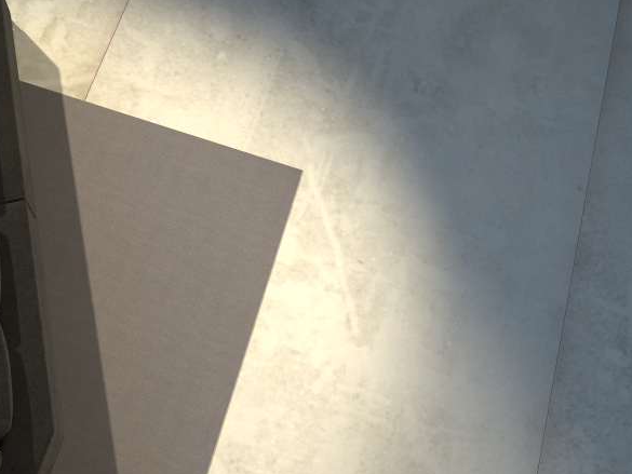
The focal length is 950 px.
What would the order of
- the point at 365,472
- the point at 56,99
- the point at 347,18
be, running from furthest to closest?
the point at 347,18, the point at 56,99, the point at 365,472

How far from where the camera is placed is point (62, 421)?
5.65m

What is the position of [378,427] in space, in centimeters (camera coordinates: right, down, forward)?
(38, 113, 605)

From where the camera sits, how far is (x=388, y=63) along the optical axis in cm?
672

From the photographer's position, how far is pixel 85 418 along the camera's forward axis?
5.86m

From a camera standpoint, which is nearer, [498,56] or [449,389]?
[449,389]

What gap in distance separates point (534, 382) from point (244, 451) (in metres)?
1.86

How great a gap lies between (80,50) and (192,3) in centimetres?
87

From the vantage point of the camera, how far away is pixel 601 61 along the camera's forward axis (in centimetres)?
691

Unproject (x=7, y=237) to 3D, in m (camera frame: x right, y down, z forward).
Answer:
(-1.80, 0.00, 5.52)

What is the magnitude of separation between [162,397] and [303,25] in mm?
2738

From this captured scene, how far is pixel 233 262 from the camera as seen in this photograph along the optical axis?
20.4 ft

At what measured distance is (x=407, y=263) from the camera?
6341 mm

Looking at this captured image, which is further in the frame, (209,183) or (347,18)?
(347,18)

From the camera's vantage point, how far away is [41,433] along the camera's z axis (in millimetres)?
5273

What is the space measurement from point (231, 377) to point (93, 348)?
0.87m

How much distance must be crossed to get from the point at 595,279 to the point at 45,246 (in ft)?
11.8

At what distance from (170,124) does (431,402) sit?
2.47m

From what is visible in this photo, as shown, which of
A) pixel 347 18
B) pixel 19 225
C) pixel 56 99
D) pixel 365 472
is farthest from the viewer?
pixel 347 18

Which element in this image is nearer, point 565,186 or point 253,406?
point 253,406

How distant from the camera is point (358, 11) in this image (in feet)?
22.3

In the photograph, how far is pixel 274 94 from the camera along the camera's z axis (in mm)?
6560

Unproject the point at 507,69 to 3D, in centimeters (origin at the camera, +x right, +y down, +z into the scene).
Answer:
(138, -121, 681)
